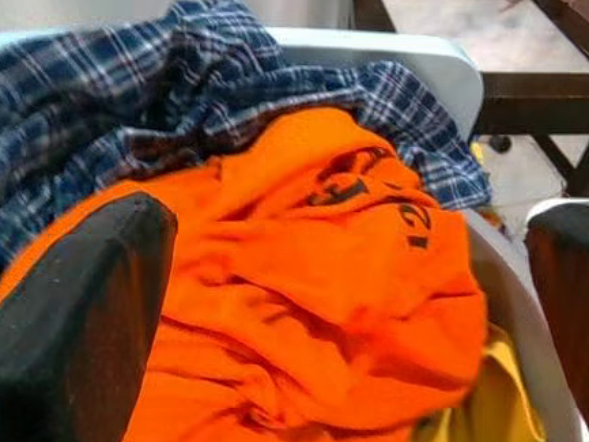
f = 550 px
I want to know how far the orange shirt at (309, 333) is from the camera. 21.6 cm.
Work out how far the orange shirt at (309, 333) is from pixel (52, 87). Around 15.9 cm.
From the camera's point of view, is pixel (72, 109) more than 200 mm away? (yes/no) yes
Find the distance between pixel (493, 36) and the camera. About 84.7 cm from the camera.
